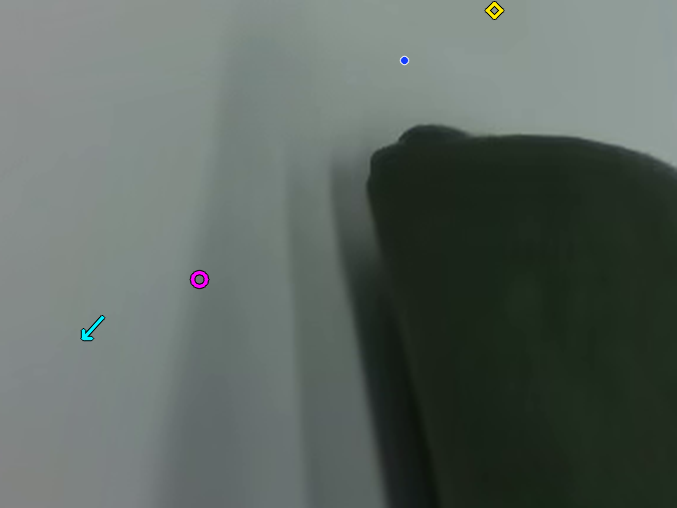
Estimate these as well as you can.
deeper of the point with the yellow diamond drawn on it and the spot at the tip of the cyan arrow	The point with the yellow diamond drawn on it.
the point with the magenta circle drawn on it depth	21.0 cm.
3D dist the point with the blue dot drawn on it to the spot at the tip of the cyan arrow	11.6 cm.
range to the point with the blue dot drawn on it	28.2 cm.
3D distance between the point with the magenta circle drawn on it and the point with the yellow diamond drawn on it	13.9 cm.
